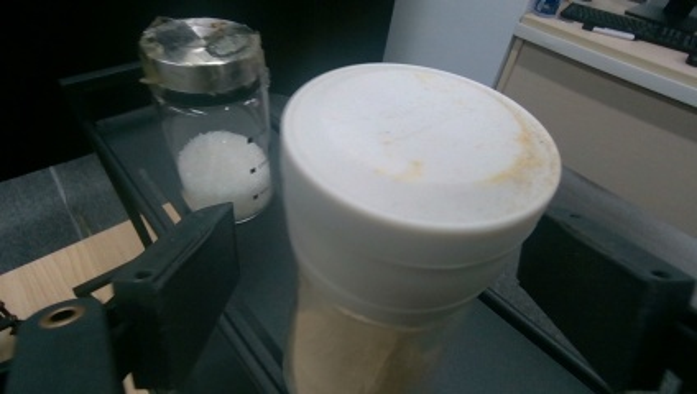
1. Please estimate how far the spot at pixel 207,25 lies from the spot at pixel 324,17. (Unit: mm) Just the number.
1309
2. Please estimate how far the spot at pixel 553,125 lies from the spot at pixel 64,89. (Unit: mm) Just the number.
1328
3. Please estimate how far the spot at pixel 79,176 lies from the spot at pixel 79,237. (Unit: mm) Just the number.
365
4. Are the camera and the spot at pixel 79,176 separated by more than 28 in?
Yes.
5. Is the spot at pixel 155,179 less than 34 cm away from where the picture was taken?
Yes.
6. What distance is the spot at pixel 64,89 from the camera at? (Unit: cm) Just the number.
23.0
